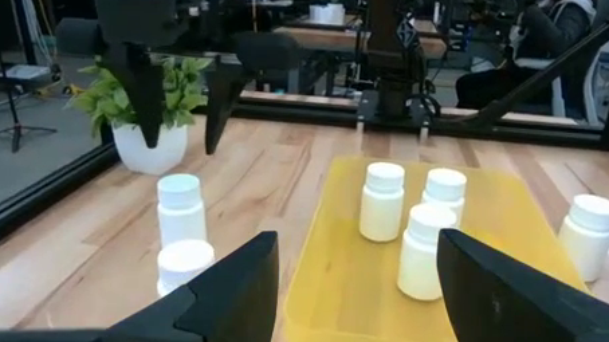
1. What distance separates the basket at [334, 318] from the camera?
The basket at [334, 318] sits about 0.329 m away.
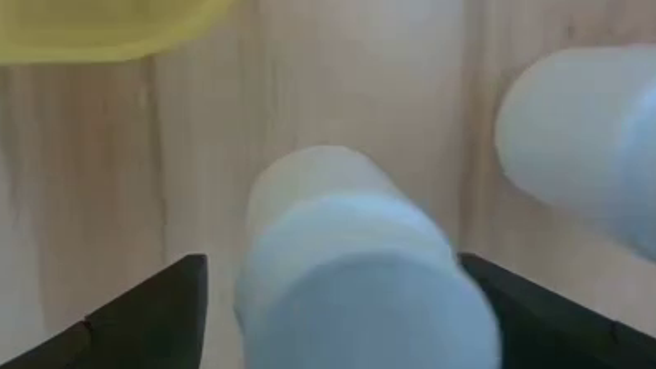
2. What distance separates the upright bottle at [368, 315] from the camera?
The upright bottle at [368, 315] sits about 0.075 m away.
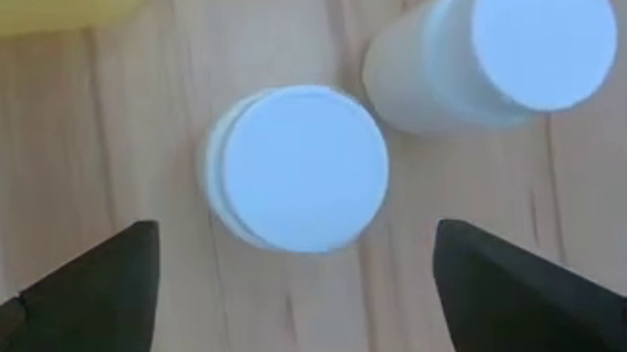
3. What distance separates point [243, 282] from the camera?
Point [243, 282] sits about 0.197 m away.
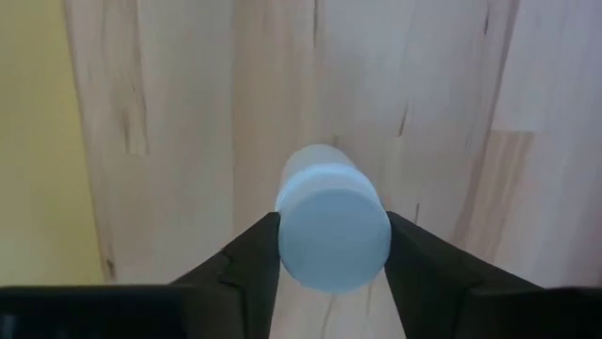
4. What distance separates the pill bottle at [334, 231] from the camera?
The pill bottle at [334, 231] sits about 0.093 m away.
